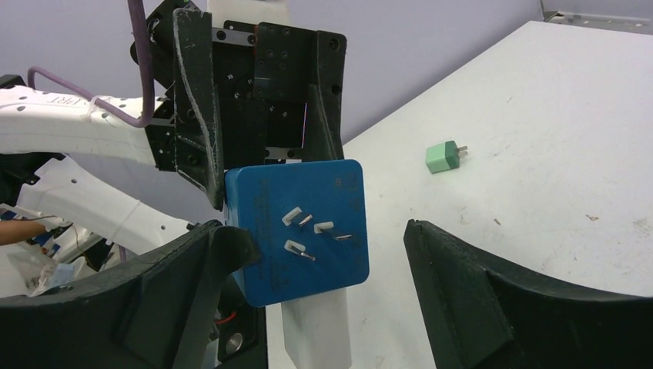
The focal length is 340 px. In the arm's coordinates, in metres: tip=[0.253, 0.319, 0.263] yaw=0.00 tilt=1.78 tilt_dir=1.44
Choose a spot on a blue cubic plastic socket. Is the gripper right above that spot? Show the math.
Blue cubic plastic socket: at (318, 186)
Spot straight below the gripper: (317, 224)
Error right in the picture: about 0.008 m
Error up in the picture: about 0.009 m
Picture right, in the arm's axes = (cos(yaw), sin(yaw)) = (cos(0.00), sin(0.00)) = (1.000, 0.000)
Picture up, in the arm's axes = (-sin(yaw), cos(yaw)) = (0.000, 1.000)
Move = error right * picture right + error up * picture up = 0.008 * (1.000, 0.000) + 0.009 * (0.000, 1.000) = (0.008, 0.009) m
New position = tip + move = (0.253, 0.319) + (0.008, 0.009) = (0.261, 0.328) m
Length of the move = sqrt(0.008^2 + 0.009^2) = 0.012 m
Lined up (within 0.02 m)? 0.012 < 0.02, so yes
